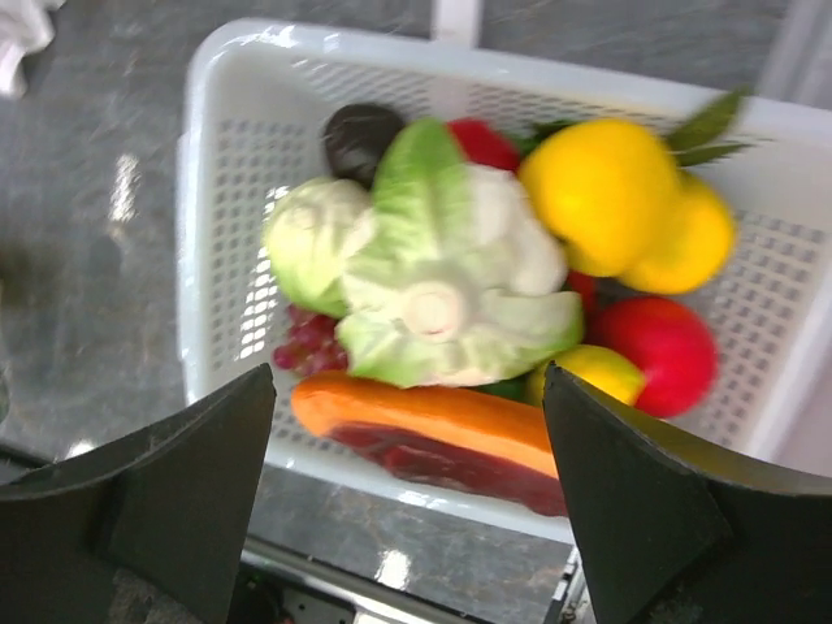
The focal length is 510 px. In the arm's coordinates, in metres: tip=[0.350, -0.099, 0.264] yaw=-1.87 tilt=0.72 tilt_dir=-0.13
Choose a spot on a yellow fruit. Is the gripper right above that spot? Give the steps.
Yellow fruit: pixel (602, 181)
Where the gripper would land: (436, 329)
Error right in the picture ≈ 0.075 m
Error up in the picture ≈ 0.067 m
Picture right, in the arm's axes = (cos(yaw), sin(yaw)) = (cos(-1.87), sin(-1.87)) = (-0.295, -0.956)
Picture up, in the arm's axes = (-sin(yaw), cos(yaw)) = (0.956, -0.295)
Move = error right · picture right + error up · picture up = 0.075 · (-0.295, -0.956) + 0.067 · (0.956, -0.295) = (0.042, -0.091) m
Goal = tip + move = (0.350, -0.099) + (0.042, -0.091) = (0.392, -0.190) m
Distance to move = √(0.042² + (-0.091)²) = 0.100 m
Lined up (within 0.02 m)? 0.100 ≥ 0.02, so no
